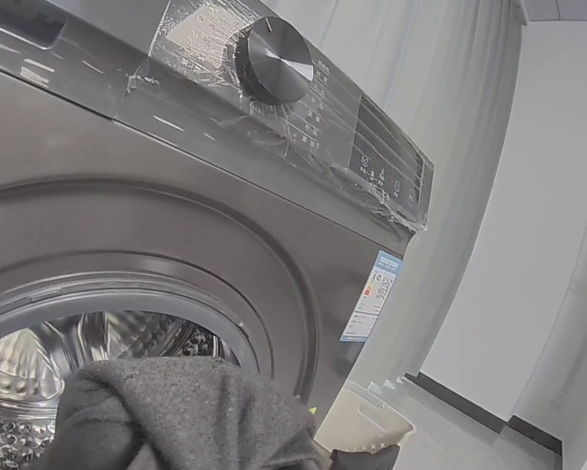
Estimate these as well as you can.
How far from the camera would you say the spot at pixel (319, 190) is?
The spot at pixel (319, 190) sits about 299 mm away.
How far from the camera would you say the spot at pixel (319, 275) is?
The spot at pixel (319, 275) sits about 339 mm away.
How far from the camera would you say the spot at pixel (74, 259) is?
The spot at pixel (74, 259) sits about 188 mm away.
How far from the camera would you say the spot at pixel (303, 19) is?
The spot at pixel (303, 19) sits about 895 mm away.
How far from the camera would you say the spot at pixel (422, 308) is?
The spot at pixel (422, 308) sits about 2043 mm away.
How far from the camera would you say the spot at pixel (82, 231) is?
The spot at pixel (82, 231) sits about 186 mm away.
